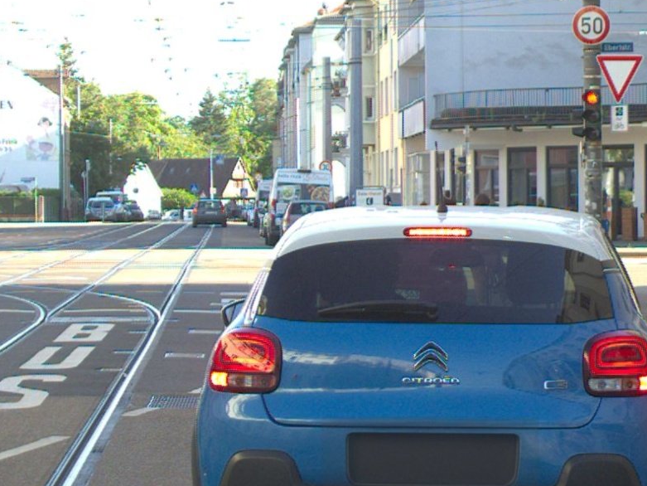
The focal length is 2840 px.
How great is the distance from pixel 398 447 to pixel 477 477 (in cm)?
28

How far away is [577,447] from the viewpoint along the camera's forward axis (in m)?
9.24

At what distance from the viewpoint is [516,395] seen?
30.5ft

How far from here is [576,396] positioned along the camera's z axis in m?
9.27

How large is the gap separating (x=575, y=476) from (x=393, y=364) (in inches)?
27.6

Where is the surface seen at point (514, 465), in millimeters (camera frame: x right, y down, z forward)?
(622, 721, 9260)

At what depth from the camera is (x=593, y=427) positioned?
30.3ft

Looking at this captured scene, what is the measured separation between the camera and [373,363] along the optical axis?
9336mm

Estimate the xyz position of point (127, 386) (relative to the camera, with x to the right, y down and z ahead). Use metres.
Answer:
(-1.55, 1.13, 22.46)

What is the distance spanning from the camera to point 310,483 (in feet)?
30.4

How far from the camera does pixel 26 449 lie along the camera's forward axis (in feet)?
54.8

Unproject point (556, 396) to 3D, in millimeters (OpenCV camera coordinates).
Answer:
(760, 496, 9261)

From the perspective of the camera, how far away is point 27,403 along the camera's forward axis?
20.4 m

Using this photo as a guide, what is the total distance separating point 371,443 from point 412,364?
290mm

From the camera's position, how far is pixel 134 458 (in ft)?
54.0
